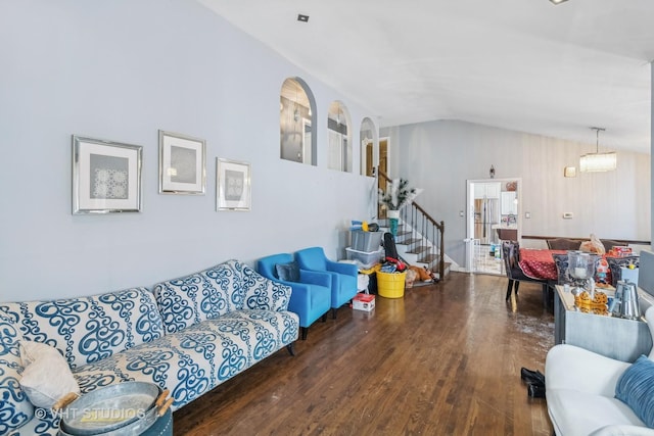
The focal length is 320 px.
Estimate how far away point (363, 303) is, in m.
4.44
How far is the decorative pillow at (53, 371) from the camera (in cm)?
149.0
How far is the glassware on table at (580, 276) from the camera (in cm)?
237.9
